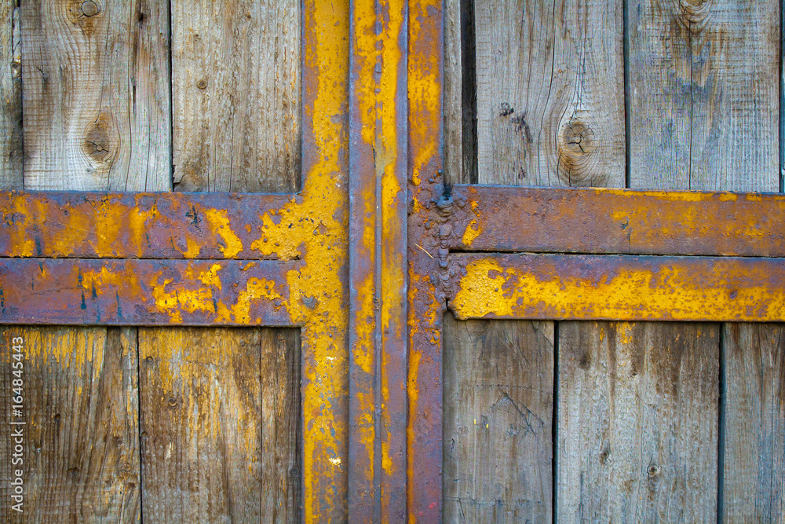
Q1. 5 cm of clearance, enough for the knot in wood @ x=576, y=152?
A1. yes

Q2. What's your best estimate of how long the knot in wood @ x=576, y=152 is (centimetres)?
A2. 5.2 cm

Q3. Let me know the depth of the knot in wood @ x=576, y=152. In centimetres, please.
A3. 42.7 cm

